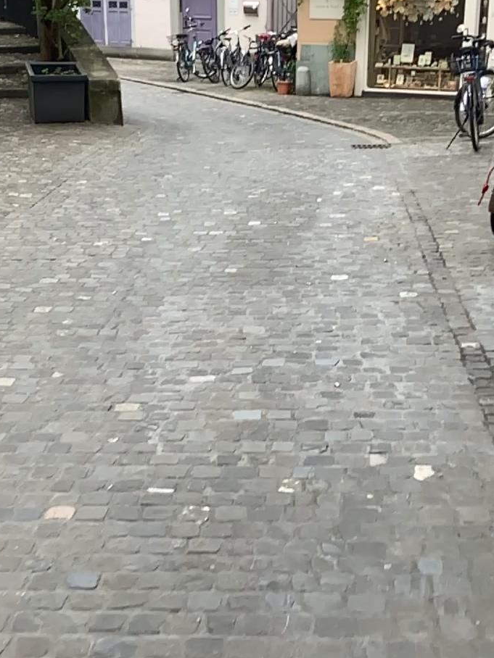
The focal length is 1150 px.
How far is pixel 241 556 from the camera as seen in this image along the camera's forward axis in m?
3.17

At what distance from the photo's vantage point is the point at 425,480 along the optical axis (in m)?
3.62

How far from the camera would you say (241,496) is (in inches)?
139

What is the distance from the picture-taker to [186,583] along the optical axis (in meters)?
3.04

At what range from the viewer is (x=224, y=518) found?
11.1ft
